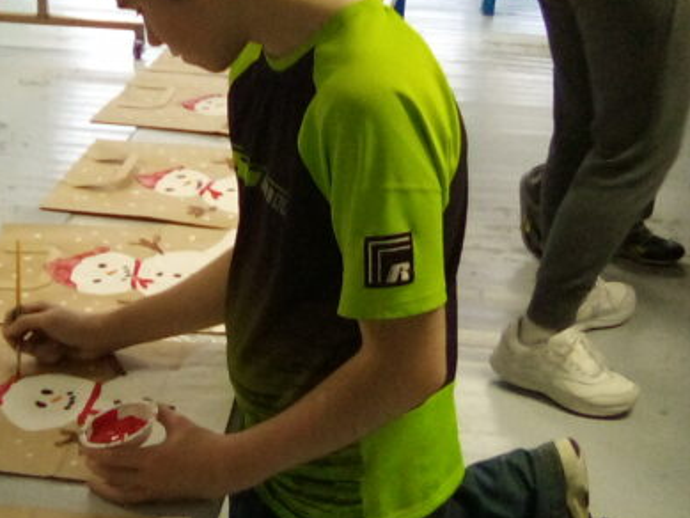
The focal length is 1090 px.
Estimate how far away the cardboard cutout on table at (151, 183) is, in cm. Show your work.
Endpoints: (45, 197), (237, 216)
True size ≈ 28.5 cm
Size in the image = √((237 − 45)² + (216 − 197)²) = 193 px
Distance = focal length × true size / size in the image = 1090 × 28.5 / 193 = 161.0 cm
